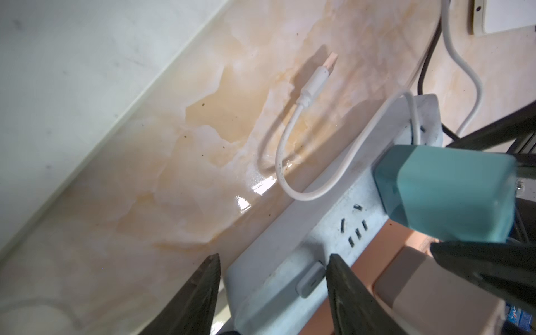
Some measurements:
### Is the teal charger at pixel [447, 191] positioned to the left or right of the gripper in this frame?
right

